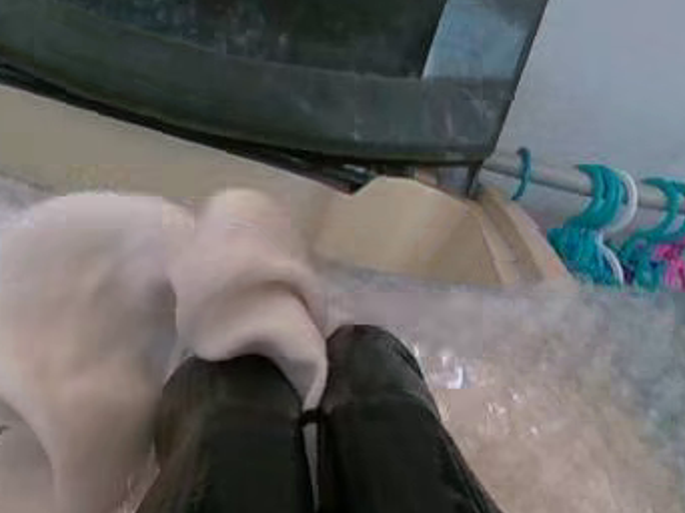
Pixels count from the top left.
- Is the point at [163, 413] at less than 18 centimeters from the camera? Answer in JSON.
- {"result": true}
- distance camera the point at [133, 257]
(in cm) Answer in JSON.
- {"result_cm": 9.7}
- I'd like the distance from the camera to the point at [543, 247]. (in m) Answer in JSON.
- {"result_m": 0.451}
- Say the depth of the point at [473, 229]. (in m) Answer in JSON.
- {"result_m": 0.489}
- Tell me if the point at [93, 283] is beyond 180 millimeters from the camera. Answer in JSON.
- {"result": false}
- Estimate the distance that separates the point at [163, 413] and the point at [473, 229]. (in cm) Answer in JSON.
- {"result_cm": 42.1}
